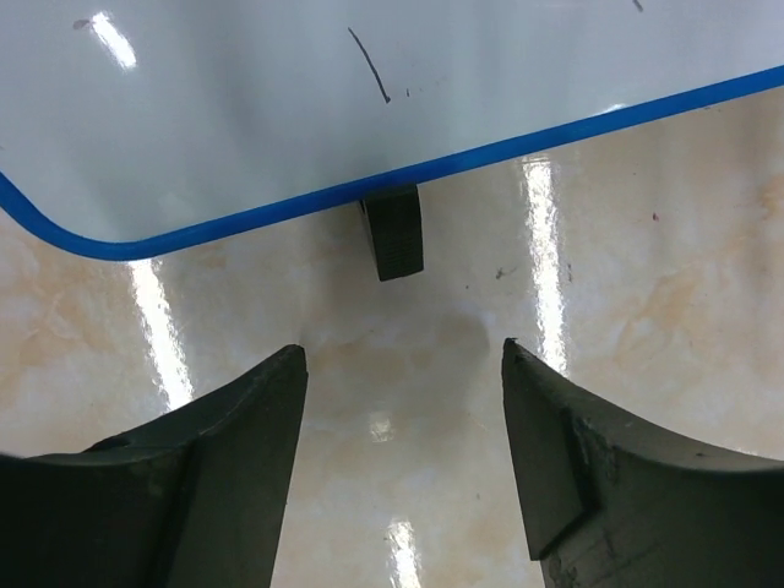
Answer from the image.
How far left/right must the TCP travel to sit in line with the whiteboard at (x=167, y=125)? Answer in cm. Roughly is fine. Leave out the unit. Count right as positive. -7
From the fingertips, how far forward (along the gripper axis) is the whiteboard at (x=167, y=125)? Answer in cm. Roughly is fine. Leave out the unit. 4
